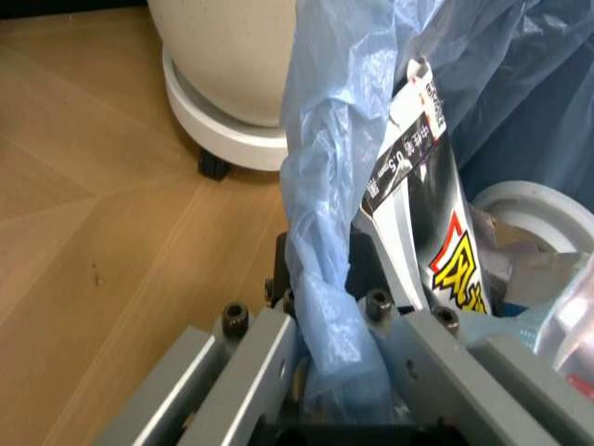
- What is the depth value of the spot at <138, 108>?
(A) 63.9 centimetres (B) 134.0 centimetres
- A
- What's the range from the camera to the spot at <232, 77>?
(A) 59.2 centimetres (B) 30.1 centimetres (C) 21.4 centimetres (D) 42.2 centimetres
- D
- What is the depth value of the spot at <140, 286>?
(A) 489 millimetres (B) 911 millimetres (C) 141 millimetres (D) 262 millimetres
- A
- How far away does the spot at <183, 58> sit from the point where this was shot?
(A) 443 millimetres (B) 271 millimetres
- A
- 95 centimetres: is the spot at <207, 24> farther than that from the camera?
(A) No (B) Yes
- A
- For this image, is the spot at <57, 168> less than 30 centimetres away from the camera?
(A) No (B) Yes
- A
